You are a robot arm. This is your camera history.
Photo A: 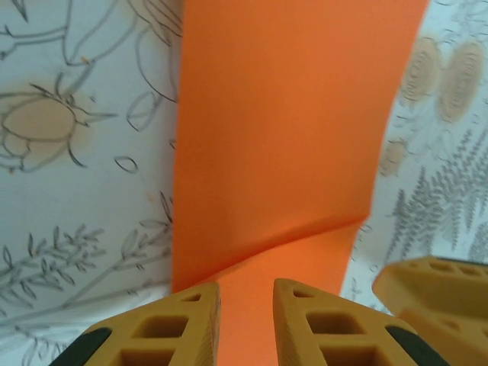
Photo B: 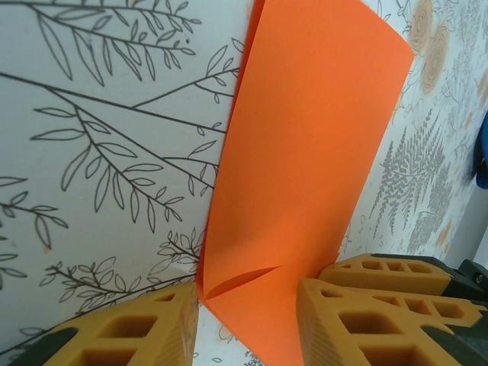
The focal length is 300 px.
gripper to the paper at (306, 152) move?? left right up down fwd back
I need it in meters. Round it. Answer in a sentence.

Getting the fingertips onto the paper at (306, 152) requires moving 0.02 meters to the right, 0.03 meters up and 0.04 meters forward.

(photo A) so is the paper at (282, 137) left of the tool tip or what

no

